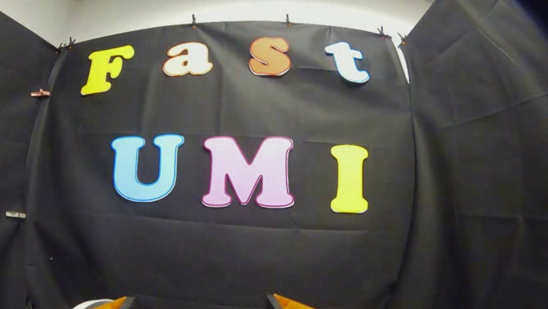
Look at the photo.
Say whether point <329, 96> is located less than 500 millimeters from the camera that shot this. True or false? false
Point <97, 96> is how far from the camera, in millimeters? approx. 1117 millimeters
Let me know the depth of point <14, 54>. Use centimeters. approx. 88.6 centimeters
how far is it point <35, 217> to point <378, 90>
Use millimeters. approx. 1730 millimeters
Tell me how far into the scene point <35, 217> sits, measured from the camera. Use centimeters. approx. 83.8 centimeters
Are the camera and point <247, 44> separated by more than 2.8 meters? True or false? false
